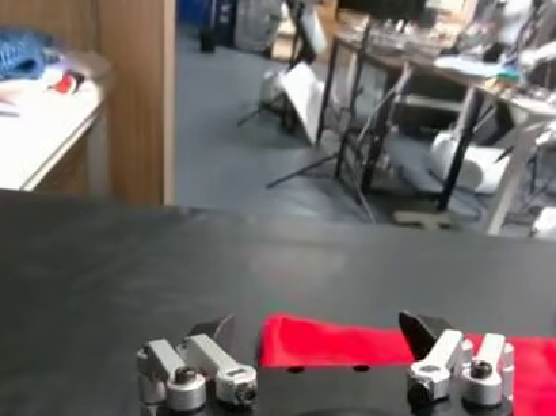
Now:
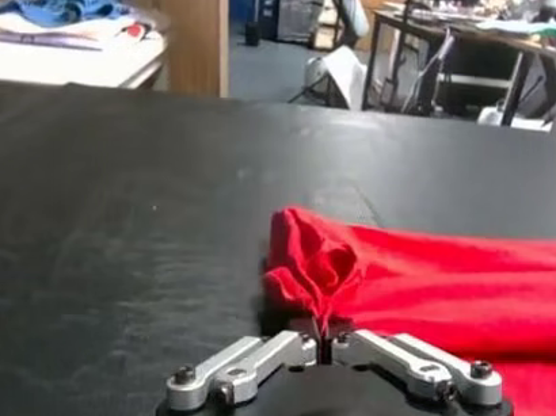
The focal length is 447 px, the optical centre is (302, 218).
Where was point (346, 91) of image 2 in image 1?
[303, 112]
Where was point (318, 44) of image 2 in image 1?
[275, 54]
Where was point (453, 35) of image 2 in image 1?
[410, 69]
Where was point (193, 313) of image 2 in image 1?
out of view
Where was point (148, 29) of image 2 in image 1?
[81, 80]
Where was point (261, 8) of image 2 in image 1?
[217, 14]
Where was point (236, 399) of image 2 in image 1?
moved
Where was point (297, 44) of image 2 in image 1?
[254, 53]
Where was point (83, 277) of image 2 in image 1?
out of view
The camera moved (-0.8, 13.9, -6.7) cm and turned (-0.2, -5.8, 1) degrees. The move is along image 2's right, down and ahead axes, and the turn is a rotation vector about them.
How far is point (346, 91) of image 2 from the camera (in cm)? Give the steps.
In image 1: (303, 112)
Lens distortion: small
Without the rotation = (303, 112) rotated by (0.2, 5.8, -1) degrees = (347, 109)
Disparity in y = 109 - 91 = 18 px
Pixels from centre = 109 - 218 = -109 px
Depth = (focal length * move down - pixels from centre * move ahead) / disparity = (447 * 13.9 - (-109) * (-6.7)) / 18 = (6213.3 - 730.3) / 18 = 5483 / 18 = 304.6 cm
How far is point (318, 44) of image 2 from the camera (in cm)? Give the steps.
In image 1: (275, 54)
Lens distortion: small
Without the rotation = (275, 54) rotated by (0.2, 5.8, -1) degrees = (317, 53)
Disparity in y = 53 - 44 = 9 px, too small to triangulate
Depth: about 562.5 cm
